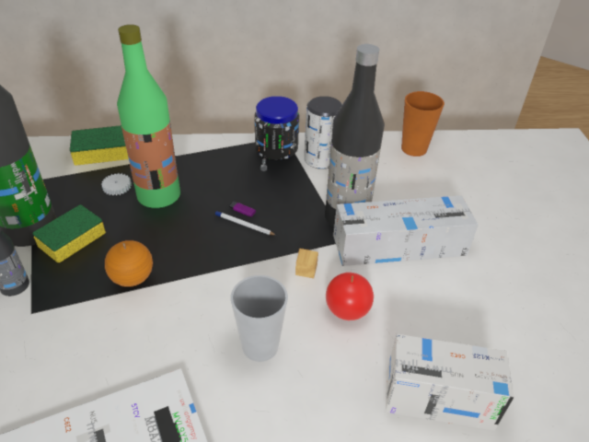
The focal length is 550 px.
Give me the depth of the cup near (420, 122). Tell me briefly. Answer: About 101 centimeters.
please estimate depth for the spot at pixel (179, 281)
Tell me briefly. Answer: The camera is 82 centimeters from the spot at pixel (179, 281).
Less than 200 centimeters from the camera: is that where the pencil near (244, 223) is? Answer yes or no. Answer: yes
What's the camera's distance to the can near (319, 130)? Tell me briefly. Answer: The camera is 97 centimeters from the can near (319, 130).
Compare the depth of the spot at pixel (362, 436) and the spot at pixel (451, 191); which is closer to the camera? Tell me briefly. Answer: The spot at pixel (362, 436), it seems.
